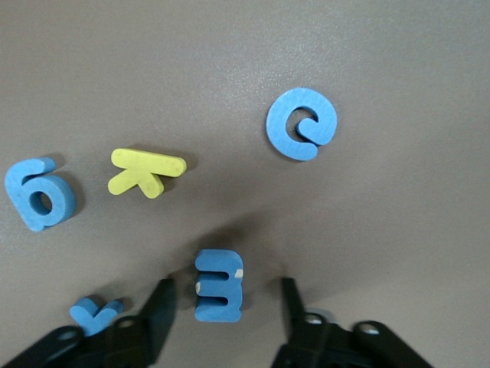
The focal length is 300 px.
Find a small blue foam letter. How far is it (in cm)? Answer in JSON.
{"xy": [24, 187], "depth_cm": 13.7}
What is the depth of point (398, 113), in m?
0.141
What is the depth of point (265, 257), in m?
0.152
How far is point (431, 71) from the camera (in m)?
0.138
